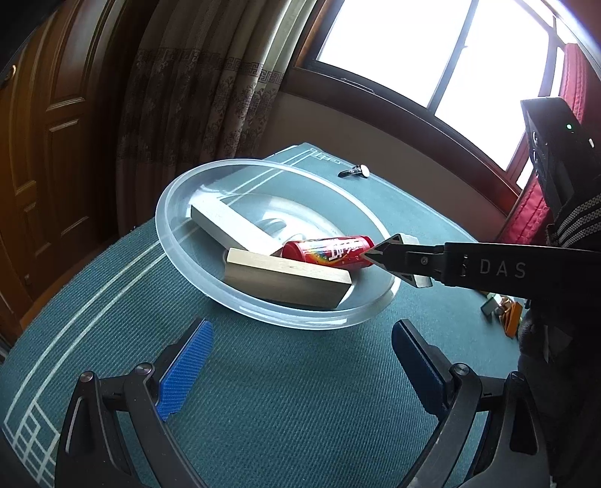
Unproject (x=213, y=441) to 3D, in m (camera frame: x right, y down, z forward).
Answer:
(-0.044, 0.096, 0.082)

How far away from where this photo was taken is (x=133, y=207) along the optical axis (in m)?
0.81

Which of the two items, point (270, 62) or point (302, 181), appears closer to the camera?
point (302, 181)

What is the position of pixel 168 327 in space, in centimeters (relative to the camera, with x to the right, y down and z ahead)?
(-8.1, 4.5, 12.0)

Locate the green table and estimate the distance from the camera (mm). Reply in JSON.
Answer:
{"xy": [286, 405], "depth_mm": 111}

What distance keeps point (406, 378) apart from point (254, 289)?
13.6cm

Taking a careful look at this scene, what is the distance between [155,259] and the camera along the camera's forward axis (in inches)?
5.95

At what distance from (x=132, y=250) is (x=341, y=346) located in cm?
17.6

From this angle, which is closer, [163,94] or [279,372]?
[279,372]

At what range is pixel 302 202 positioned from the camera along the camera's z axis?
0.29 m

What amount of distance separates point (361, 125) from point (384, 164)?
0.16 meters

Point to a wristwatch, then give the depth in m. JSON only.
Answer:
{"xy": [355, 172], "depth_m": 0.458}

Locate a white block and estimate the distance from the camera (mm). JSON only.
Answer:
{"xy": [229, 225], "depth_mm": 184}

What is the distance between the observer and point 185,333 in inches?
3.55

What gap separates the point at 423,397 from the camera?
67 millimetres

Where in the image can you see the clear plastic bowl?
(180, 259)

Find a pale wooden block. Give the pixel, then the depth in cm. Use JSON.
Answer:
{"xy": [289, 278], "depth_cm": 15.2}

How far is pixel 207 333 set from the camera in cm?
10.5

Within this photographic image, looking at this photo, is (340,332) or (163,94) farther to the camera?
(163,94)

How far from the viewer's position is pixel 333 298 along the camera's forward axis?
0.555ft

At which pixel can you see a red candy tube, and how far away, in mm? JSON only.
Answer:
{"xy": [331, 252], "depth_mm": 185}

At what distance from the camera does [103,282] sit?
11.8 centimetres

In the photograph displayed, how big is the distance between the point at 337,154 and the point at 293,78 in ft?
1.12
